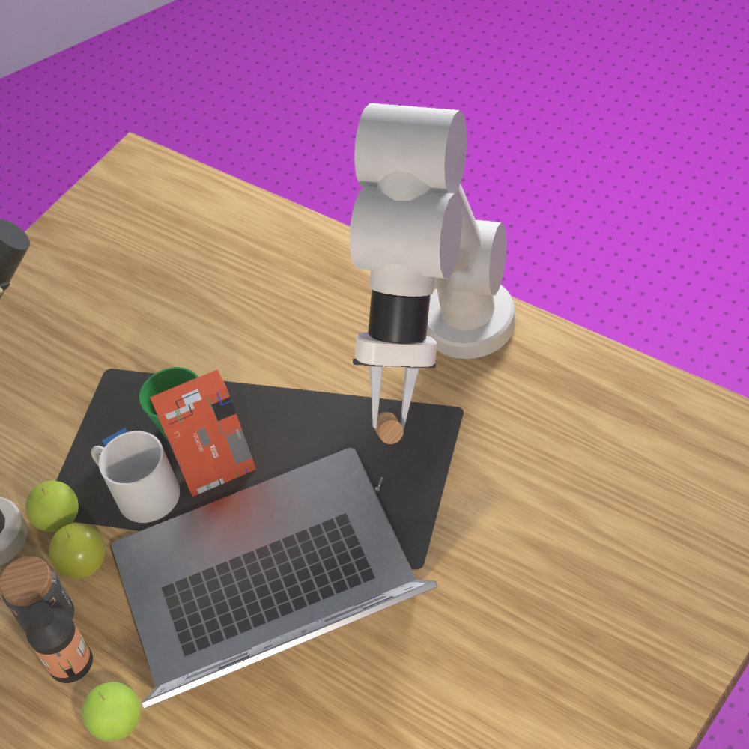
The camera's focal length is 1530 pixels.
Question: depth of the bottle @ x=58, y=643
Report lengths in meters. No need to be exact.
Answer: It's 1.9 meters away.

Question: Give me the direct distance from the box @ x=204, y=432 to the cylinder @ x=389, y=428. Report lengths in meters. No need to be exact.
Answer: roughly 0.3 meters

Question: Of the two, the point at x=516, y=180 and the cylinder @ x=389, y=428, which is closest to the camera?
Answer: The nearer one is the cylinder @ x=389, y=428.

